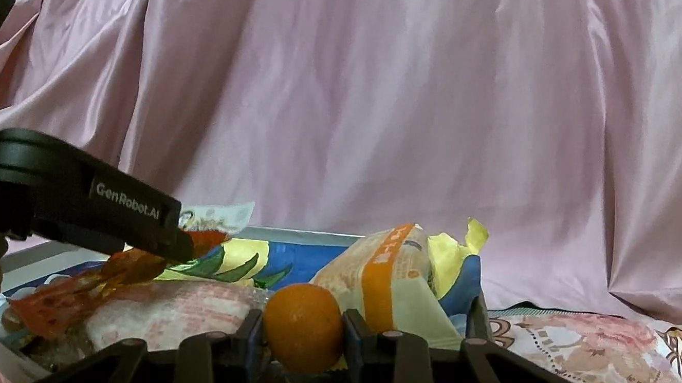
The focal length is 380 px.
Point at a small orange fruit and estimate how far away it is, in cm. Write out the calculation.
Location: (302, 316)
Endpoints: (303, 283), (303, 372)
Size in pixels = 372 - 283 = 89 px
Real size ≈ 3.1 cm
Depth = focal length · real size / size in pixels = 380 · 3.1 / 89 = 13.2 cm
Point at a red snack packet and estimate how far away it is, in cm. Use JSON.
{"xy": [59, 304], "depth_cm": 14.8}
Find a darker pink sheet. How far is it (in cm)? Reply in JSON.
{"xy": [359, 52], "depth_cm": 37.3}
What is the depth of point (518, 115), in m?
0.36
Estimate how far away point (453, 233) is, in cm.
41.6
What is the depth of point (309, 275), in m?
0.32
